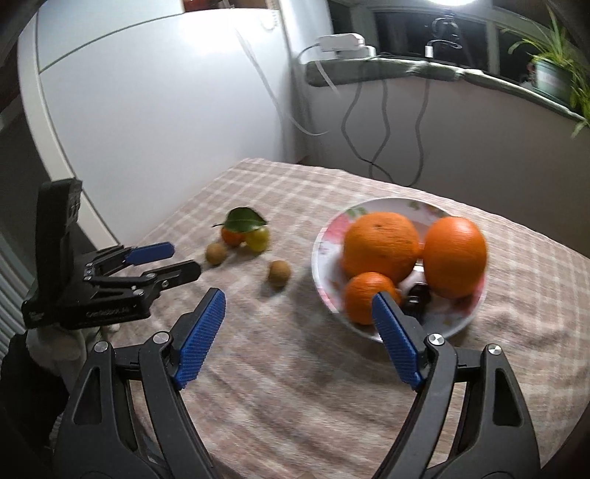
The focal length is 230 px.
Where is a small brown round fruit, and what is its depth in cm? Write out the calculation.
Pixel: (279, 272)
Edges: (277, 287), (281, 260)
Size in the image = √((281 - 277)² + (287 - 260)²) = 27 px
True size ≈ 2.8 cm
Distance = focal length × true size / size in the image = 230 × 2.8 / 27 = 23.9 cm
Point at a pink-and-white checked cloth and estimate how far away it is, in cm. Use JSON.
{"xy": [290, 395], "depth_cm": 14.9}
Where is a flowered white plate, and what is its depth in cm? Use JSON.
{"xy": [445, 316], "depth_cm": 15.0}
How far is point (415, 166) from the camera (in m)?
0.548
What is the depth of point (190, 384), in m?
0.161
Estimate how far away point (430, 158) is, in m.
0.506
